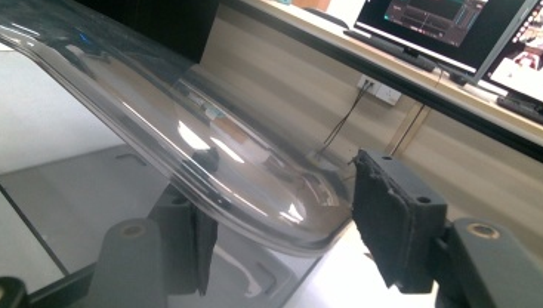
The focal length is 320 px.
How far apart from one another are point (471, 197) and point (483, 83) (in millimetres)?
504

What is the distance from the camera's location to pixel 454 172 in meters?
1.28

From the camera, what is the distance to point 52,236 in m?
0.21

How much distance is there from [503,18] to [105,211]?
1611 millimetres

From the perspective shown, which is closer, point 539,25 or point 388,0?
point 539,25

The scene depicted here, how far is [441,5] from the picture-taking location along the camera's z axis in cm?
141.5

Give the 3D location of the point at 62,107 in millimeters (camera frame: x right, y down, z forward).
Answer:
(-230, -51, 342)

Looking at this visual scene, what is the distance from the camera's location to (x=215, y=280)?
0.23 m

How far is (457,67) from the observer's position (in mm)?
1438

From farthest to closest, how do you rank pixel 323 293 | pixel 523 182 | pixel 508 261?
pixel 523 182, pixel 323 293, pixel 508 261

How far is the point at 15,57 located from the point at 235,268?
1.310 ft

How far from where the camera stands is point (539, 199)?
116.0 cm

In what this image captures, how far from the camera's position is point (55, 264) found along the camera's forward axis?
19.8cm

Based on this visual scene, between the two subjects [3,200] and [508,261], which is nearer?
[508,261]

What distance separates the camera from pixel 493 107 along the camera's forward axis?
45.03 inches

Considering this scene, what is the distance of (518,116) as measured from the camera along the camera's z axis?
1.20 meters

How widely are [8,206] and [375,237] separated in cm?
25.2

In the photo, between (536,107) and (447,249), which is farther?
(536,107)

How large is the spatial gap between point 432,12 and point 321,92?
1.988 ft

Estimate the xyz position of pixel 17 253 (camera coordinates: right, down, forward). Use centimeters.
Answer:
(-16.0, 6.3, 19.4)

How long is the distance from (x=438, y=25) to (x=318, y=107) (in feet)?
2.09

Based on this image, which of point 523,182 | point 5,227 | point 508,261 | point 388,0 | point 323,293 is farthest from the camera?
point 388,0

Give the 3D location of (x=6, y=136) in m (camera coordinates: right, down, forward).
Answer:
(-0.237, -0.015, 0.276)
